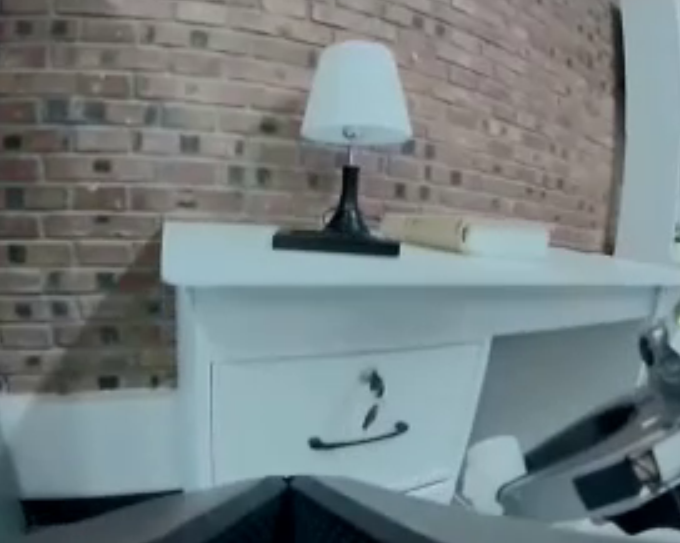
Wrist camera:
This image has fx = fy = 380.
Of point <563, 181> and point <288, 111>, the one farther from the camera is point <563, 181>.
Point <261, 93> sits 75.6 cm from the camera.
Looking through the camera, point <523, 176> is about 117.3 cm away.
